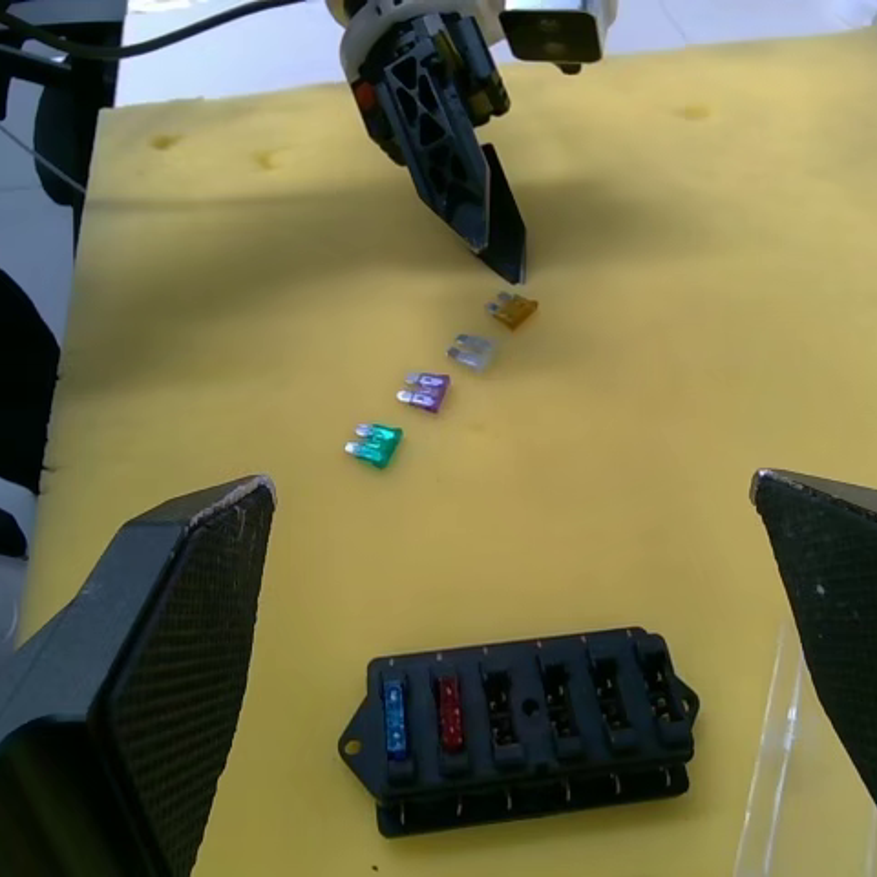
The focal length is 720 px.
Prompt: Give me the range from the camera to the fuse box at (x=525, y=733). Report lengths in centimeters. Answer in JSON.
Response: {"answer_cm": 19.5}

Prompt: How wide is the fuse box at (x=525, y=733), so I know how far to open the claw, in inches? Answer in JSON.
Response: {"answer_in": 1.8}

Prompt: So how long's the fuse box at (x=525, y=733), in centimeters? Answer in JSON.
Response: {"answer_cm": 10.9}

